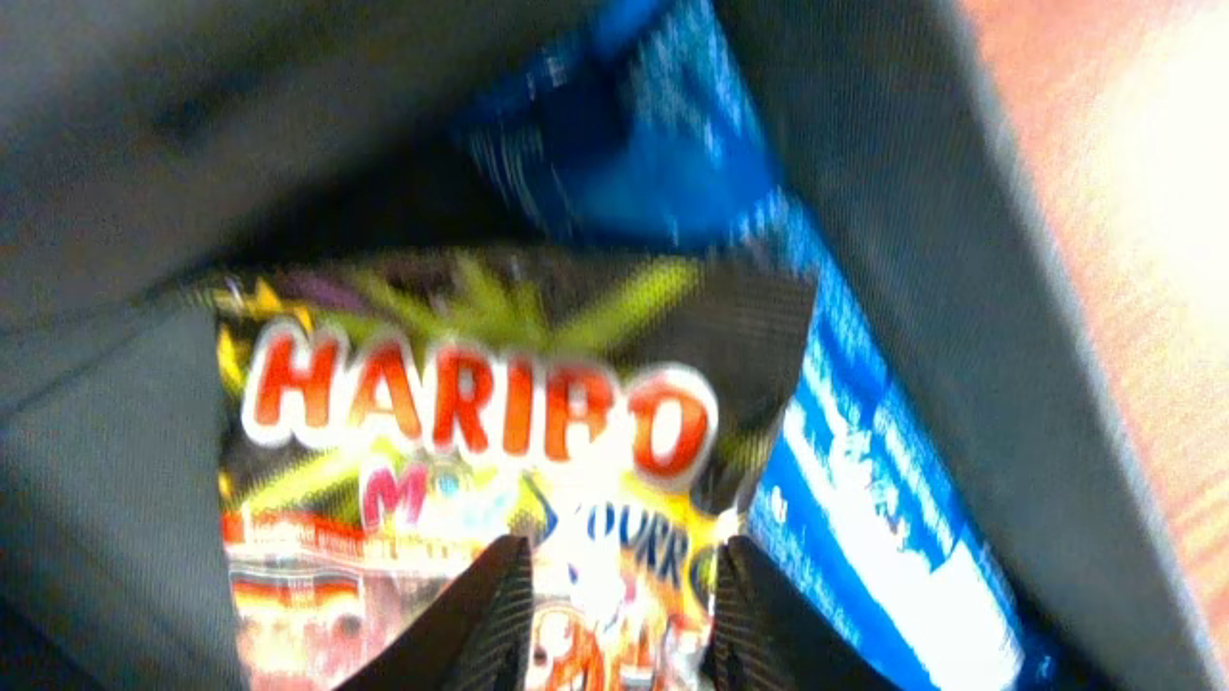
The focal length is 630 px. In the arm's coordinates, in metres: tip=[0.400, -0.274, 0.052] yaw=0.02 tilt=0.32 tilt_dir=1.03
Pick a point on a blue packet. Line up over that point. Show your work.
Blue packet: at (611, 137)
Where the gripper would land: (587, 482)
Error right in the picture ≈ 0.003 m
Error up in the picture ≈ 0.067 m
Picture right, in the arm's axes = (cos(yaw), sin(yaw)) = (cos(0.02), sin(0.02)) = (1.000, 0.020)
Picture up, in the arm's axes = (-sin(yaw), cos(yaw)) = (-0.020, 1.000)
Move = error right * picture right + error up * picture up = 0.003 * (1.000, 0.020) + 0.067 * (-0.020, 1.000) = (0.002, 0.067) m
New position = tip + move = (0.400, -0.274) + (0.002, 0.067) = (0.402, -0.207) m
Distance to move = sqrt(0.002^2 + 0.067^2) = 0.067 m
Lined up already (within 0.02 m)? 0.067 >= 0.02, so no
